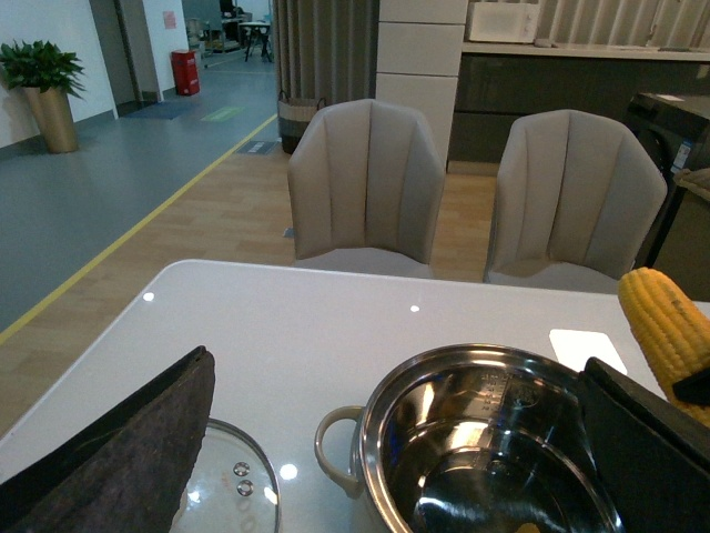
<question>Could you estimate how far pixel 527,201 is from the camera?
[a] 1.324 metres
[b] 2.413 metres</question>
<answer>[a]</answer>
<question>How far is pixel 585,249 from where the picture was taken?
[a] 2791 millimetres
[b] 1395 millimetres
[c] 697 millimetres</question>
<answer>[b]</answer>
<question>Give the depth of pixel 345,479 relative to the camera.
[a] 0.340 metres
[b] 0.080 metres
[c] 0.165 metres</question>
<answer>[a]</answer>
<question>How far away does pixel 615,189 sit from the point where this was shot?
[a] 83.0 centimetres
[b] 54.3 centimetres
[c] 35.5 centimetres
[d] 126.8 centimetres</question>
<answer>[d]</answer>
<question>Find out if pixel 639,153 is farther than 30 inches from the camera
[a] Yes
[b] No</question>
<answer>[a]</answer>
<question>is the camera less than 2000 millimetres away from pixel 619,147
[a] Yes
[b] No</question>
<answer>[a]</answer>
